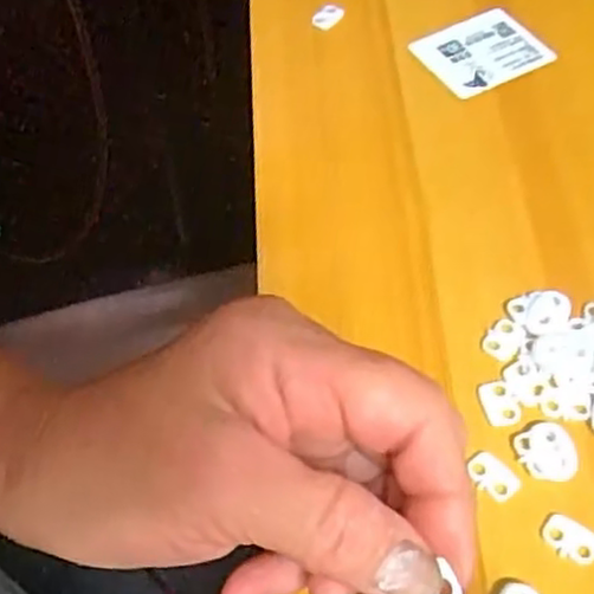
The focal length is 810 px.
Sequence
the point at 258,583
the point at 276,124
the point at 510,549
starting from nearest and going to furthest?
1. the point at 258,583
2. the point at 510,549
3. the point at 276,124

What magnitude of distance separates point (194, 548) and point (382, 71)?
1.057 feet

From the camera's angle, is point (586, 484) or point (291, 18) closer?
point (586, 484)

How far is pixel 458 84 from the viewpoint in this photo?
16.95 inches

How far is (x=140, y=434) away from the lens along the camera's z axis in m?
0.188

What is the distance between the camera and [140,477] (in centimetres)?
18.5

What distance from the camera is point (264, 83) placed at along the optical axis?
47.4 cm

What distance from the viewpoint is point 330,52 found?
460 mm

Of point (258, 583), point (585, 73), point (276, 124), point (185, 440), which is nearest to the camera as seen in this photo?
point (185, 440)

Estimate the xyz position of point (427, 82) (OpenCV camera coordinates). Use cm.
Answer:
(6.7, -11.0, 43.7)

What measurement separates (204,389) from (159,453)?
1.8 centimetres

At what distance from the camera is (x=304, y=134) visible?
0.476 meters

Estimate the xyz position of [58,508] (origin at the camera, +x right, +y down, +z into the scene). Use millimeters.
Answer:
(-59, 52, 192)

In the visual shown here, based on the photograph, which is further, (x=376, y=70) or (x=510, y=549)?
(x=376, y=70)

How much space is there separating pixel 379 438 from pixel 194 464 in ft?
0.165

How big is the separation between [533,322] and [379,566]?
0.168m

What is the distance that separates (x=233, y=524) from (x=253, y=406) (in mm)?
28

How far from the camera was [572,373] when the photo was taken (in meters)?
0.322

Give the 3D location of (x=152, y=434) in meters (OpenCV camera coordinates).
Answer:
(-0.034, 0.032, 0.187)

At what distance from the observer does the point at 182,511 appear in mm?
183

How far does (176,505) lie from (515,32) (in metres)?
0.356

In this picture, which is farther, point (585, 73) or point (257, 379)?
point (585, 73)

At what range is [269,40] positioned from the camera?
0.465 m
